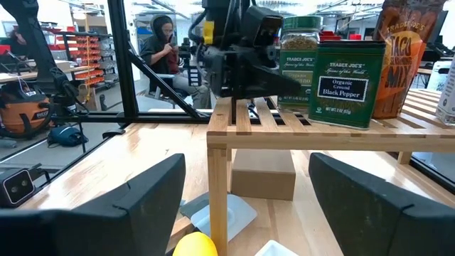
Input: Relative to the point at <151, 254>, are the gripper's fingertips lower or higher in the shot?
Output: higher
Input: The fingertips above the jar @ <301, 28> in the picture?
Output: no
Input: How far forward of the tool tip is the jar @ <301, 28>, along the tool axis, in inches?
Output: roughly 6.2 in
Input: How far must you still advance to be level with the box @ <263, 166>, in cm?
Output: roughly 24.5 cm
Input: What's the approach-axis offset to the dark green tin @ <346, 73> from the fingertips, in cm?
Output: roughly 12.7 cm
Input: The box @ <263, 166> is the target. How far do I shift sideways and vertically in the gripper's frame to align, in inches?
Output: right 2.0 in and down 5.6 in
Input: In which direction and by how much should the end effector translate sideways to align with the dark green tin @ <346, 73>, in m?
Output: right 0.104 m
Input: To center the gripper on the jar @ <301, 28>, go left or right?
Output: right
